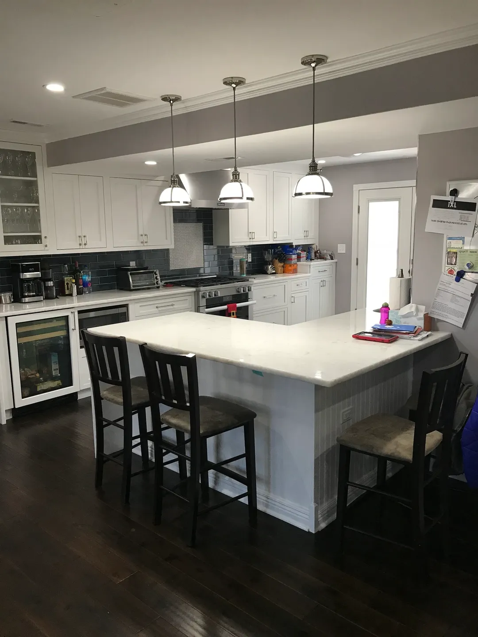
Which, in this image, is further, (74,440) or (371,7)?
(74,440)

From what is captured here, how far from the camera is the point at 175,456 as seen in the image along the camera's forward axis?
3.42m

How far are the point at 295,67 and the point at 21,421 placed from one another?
349 centimetres

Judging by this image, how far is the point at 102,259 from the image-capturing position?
5500 millimetres

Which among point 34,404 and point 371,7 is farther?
point 34,404

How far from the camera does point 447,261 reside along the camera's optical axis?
312 centimetres

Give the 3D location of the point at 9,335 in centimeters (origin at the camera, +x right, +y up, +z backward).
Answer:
(-191, -14, -426)

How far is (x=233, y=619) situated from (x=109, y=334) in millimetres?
1892

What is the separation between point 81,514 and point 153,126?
268 centimetres

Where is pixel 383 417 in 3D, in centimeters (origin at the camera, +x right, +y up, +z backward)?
(74, -51, -262)

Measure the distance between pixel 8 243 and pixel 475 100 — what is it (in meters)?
3.83

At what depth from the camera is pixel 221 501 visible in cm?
296

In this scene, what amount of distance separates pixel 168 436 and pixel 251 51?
232 centimetres

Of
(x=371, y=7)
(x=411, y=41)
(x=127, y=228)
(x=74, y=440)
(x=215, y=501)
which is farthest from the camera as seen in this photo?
(x=127, y=228)

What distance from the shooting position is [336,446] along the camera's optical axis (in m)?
2.74

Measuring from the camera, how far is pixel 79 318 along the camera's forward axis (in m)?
4.72

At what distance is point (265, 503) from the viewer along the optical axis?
2855mm

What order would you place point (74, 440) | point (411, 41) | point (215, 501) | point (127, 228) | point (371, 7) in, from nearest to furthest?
point (371, 7) → point (411, 41) → point (215, 501) → point (74, 440) → point (127, 228)

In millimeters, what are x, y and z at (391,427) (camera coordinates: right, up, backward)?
(745, -531, -2502)

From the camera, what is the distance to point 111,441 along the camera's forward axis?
365 cm

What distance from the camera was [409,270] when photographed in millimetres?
6371

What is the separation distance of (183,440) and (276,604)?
1.16 metres
